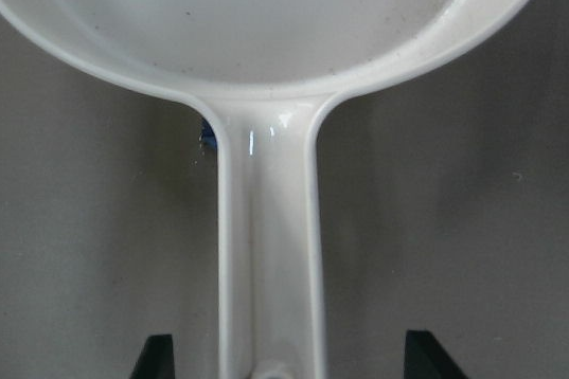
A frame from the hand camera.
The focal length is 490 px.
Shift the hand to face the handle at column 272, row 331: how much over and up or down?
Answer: 0.5 cm left and 0.9 cm up.
